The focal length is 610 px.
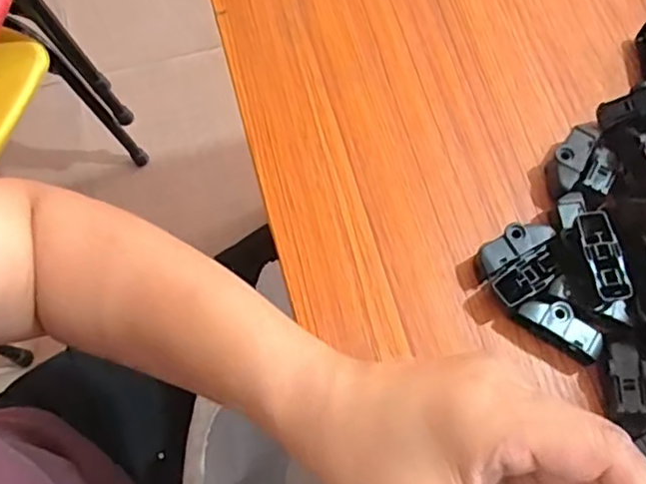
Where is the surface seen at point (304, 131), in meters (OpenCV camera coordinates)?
(-0.011, -0.067, 0.368)

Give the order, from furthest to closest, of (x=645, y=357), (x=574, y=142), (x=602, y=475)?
(x=574, y=142), (x=645, y=357), (x=602, y=475)

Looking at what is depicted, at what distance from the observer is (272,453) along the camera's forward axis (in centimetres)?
60.4

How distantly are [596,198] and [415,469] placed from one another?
0.706 ft

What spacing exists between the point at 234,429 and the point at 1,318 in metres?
0.243

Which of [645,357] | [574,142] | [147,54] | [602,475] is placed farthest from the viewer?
[147,54]

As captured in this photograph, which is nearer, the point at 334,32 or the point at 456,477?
the point at 456,477

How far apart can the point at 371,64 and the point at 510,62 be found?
0.092 m

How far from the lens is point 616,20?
0.406 m

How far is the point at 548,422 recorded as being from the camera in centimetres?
17.6

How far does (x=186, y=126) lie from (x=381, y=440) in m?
1.030

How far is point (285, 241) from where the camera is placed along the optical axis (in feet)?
1.141

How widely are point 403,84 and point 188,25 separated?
0.910 meters

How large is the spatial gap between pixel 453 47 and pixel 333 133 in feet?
0.353

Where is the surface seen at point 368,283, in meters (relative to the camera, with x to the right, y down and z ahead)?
(0.025, 0.023, 0.336)

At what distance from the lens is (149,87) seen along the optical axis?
1.156 metres

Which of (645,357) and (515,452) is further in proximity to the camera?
(645,357)

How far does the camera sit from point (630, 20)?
15.95 inches

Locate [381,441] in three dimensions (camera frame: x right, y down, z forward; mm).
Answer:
(19, 63, 193)

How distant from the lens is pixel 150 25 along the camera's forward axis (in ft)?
3.959

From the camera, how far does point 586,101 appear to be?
0.383 m

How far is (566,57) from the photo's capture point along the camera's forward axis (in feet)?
1.300
